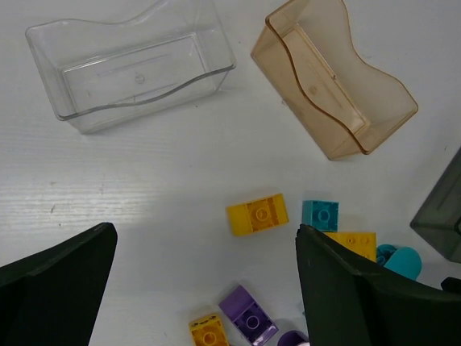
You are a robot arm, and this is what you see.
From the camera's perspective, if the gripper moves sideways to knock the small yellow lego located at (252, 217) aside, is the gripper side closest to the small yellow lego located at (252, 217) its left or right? right
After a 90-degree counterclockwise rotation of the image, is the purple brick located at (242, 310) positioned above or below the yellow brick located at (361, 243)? below
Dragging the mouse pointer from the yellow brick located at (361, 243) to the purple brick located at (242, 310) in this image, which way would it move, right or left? left
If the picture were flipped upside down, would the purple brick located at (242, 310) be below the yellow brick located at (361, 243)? no
